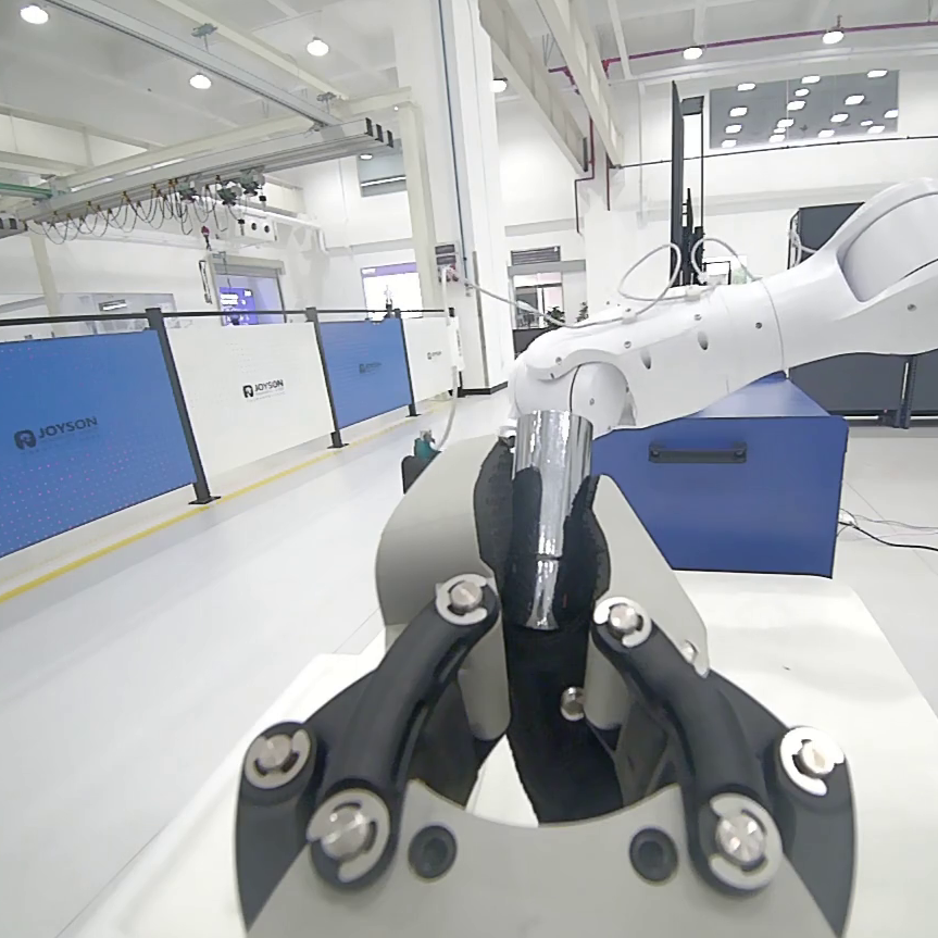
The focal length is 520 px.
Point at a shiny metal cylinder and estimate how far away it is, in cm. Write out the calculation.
Pixel: (550, 440)
Endpoints: (542, 630), (555, 410)
Apparent size = √((555 - 542)² + (630 - 410)²) = 220 px
Actual size ≈ 5.2 cm
Depth = focal length × actual size / apparent size = 520 × 5.2 / 220 = 12.3 cm
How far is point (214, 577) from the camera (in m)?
2.240
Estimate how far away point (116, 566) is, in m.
2.441
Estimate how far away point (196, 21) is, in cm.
398.0
